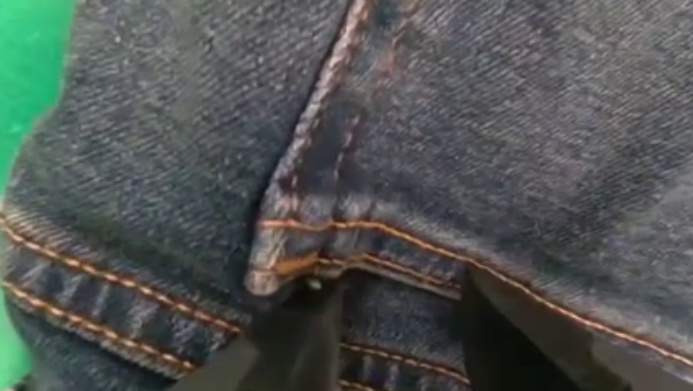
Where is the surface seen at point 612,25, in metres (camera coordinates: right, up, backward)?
(0.047, 0.030, -0.095)

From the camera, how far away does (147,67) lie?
0.087 meters

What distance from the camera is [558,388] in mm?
66

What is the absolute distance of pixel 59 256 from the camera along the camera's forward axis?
0.093m

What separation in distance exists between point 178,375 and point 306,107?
0.054 meters

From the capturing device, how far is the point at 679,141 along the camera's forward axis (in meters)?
0.102

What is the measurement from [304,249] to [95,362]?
1.70 inches

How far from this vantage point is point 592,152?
10.1 centimetres

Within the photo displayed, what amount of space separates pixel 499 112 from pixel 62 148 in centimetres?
7.6

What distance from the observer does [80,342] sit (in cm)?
9.3

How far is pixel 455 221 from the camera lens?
105mm

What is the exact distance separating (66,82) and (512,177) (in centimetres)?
8.0

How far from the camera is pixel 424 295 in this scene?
4.24 inches

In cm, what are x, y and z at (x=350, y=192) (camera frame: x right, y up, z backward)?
(0.1, 0.1, -10.0)

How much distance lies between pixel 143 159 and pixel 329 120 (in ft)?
0.106

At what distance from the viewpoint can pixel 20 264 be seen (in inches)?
3.63

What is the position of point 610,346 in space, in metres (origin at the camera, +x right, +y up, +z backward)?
(0.036, -0.021, -0.072)

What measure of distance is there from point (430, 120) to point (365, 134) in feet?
0.040
